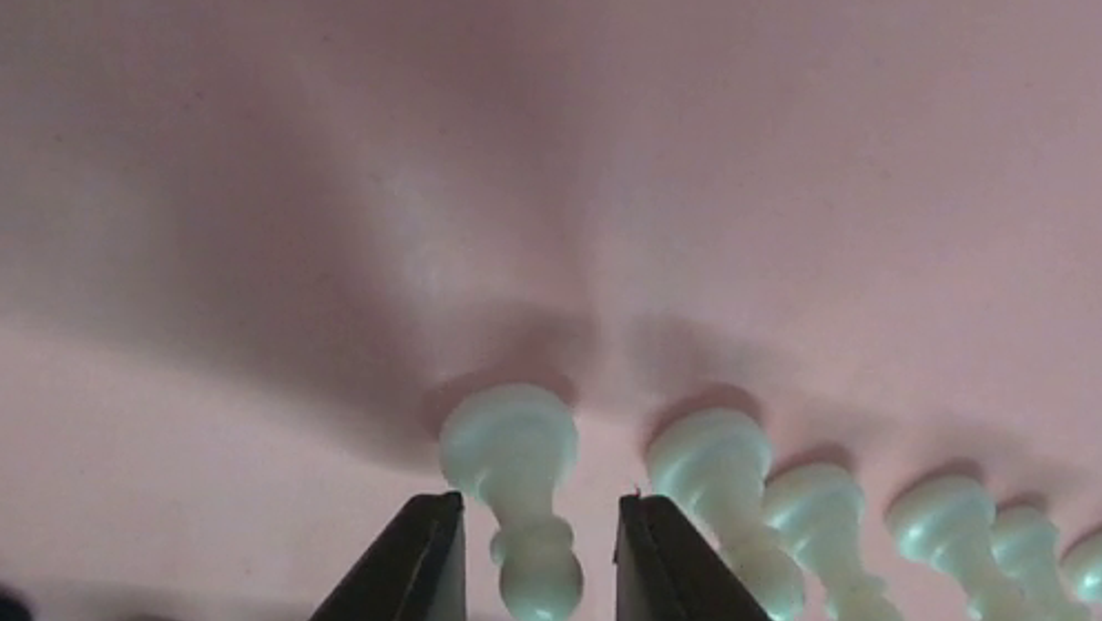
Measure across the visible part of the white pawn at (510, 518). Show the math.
Real size ≈ 2.4 cm
Edge pixels: (506, 387), (514, 617)
Size in the image = √((514 − 506)² + (617 − 387)²) = 230 px
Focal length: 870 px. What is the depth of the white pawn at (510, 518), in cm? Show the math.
Depth = focal length × real size ÷ size in the image = 870 × 2.4 ÷ 230 = 9.1 cm
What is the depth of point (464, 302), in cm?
8.8
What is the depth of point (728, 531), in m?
0.099
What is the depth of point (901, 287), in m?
0.101
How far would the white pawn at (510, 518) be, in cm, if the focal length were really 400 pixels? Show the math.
Depth = focal length × real size ÷ size in the image = 400 × 2.4 ÷ 230 = 4.2 cm
